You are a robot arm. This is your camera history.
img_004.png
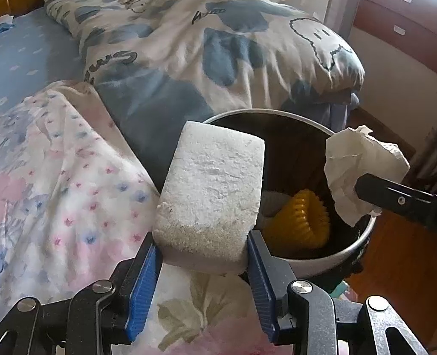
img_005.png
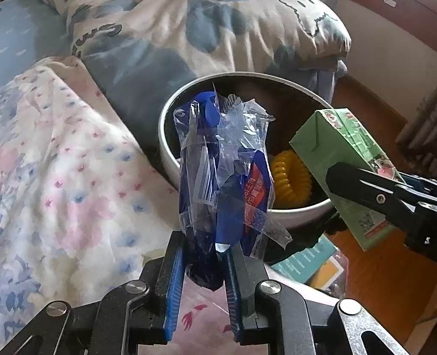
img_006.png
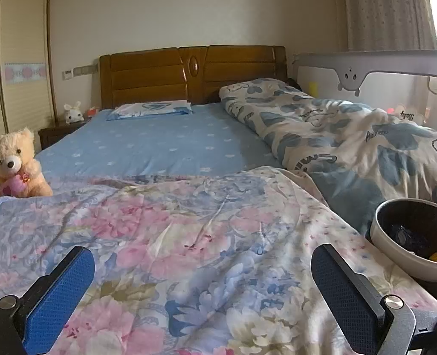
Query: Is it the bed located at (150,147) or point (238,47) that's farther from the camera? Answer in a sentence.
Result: Comparing how far the bed located at (150,147) and point (238,47) are from the camera, the farther is point (238,47).
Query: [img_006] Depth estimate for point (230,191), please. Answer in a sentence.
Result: Seen from the camera, point (230,191) lies at a depth of 510 millimetres.
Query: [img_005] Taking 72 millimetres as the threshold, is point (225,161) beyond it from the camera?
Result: Yes.
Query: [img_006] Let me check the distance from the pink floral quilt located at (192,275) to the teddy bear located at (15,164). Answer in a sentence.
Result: The distance separating the pink floral quilt located at (192,275) and the teddy bear located at (15,164) is roughly 522 millimetres.
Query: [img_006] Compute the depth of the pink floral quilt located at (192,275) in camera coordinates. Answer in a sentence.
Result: The range from the camera to the pink floral quilt located at (192,275) is 297 millimetres.
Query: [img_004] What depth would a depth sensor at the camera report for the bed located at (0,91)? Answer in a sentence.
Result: The estimated depth of the bed located at (0,91) from the camera is 518 millimetres.
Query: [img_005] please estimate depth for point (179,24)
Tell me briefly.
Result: Point (179,24) appears at a camera distance of 371 millimetres.
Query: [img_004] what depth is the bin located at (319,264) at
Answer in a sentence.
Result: The depth at the bin located at (319,264) is 181 millimetres.
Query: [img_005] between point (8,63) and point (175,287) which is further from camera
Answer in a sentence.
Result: Comparing point (8,63) with point (175,287), the object at greater depth is point (8,63).
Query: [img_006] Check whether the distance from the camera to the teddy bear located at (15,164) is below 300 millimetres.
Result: No.
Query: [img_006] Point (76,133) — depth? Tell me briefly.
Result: The camera sees point (76,133) at a depth of 1493 millimetres.
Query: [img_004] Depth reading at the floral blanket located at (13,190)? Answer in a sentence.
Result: The floral blanket located at (13,190) lies at roughly 215 millimetres from the camera.
